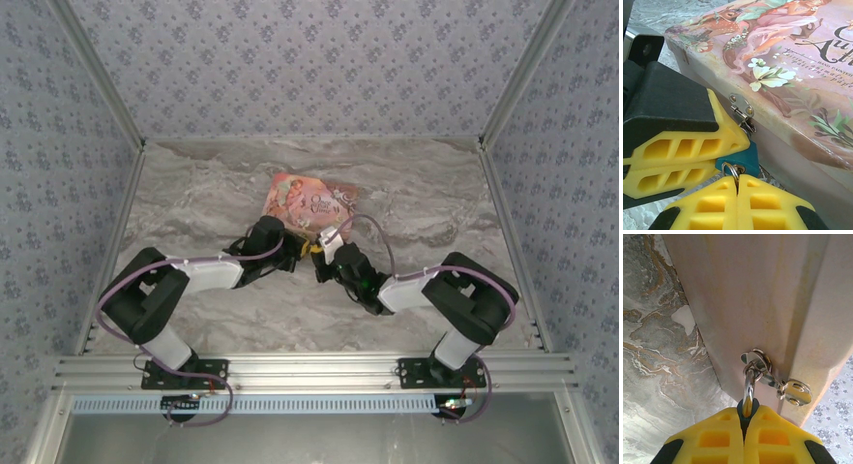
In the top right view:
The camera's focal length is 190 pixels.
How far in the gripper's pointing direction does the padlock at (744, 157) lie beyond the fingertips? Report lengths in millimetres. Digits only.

17

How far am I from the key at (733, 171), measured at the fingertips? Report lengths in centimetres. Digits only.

0.7

